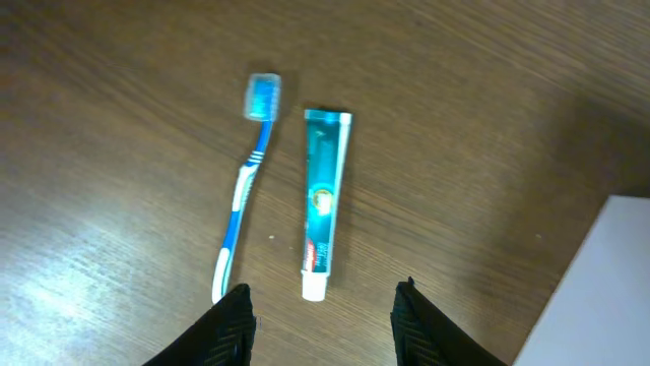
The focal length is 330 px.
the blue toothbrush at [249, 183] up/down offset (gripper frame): down by 0.043 m
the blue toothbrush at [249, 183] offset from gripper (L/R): left by 0.060 m
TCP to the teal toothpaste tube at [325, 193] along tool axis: 0.149 m
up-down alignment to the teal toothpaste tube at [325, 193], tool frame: down by 0.044 m
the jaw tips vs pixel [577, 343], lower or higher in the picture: higher
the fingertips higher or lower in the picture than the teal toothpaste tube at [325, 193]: lower
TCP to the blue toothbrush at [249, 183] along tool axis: 0.165 m
